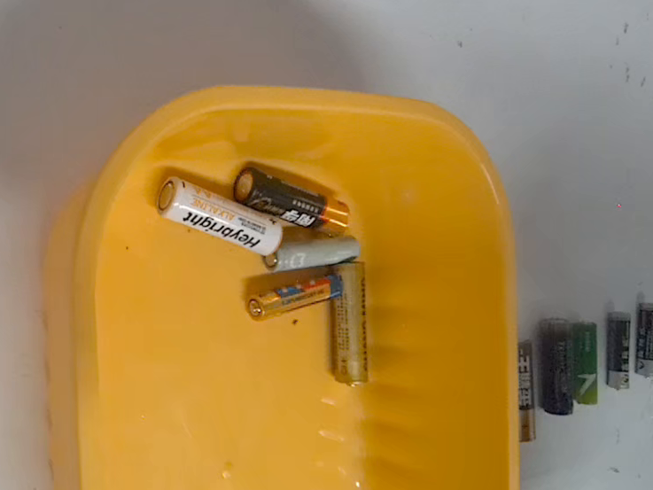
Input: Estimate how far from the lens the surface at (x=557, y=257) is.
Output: The camera is 38.6cm from the surface at (x=557, y=257).
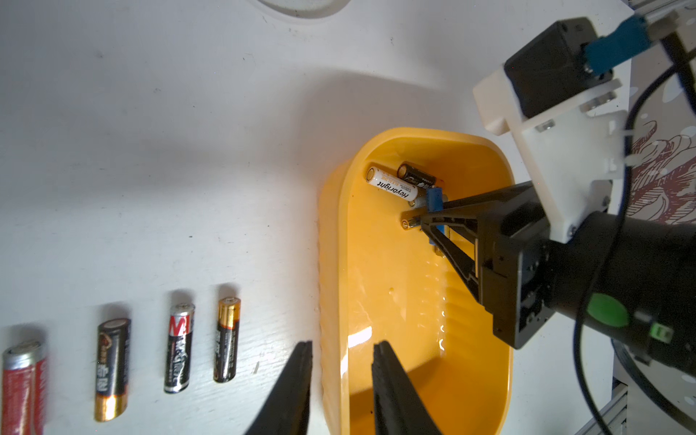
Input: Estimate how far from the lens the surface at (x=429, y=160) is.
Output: The camera is 22.1cm from the surface at (x=429, y=160).
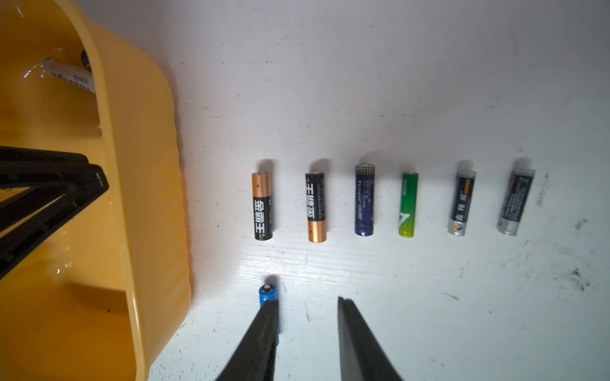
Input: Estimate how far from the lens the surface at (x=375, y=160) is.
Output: The camera is 15.2cm from the surface at (x=375, y=160).
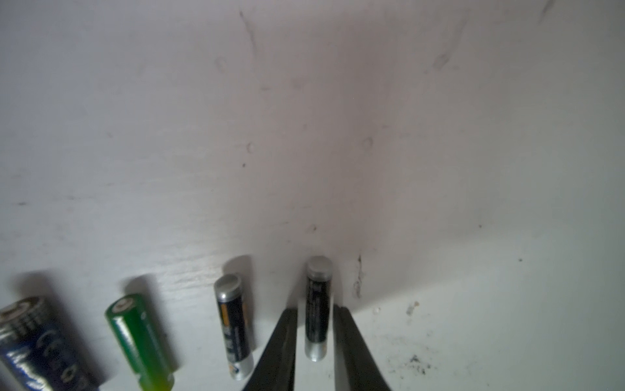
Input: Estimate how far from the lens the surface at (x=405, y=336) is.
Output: The camera is 10.7cm from the surface at (x=405, y=336).
